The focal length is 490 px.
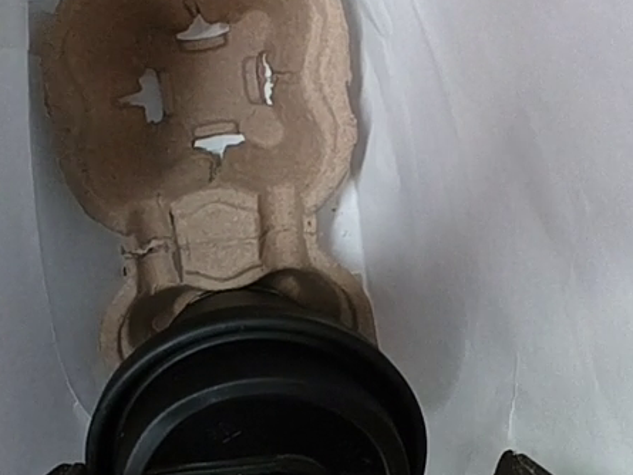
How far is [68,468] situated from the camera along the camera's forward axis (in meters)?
0.086

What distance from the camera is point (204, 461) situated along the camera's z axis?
0.343ft

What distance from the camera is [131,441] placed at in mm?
97

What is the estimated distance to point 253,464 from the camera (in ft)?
0.348

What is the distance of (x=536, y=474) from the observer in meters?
0.082

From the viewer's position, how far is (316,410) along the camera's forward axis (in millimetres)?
105

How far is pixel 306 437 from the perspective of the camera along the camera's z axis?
10.7 centimetres
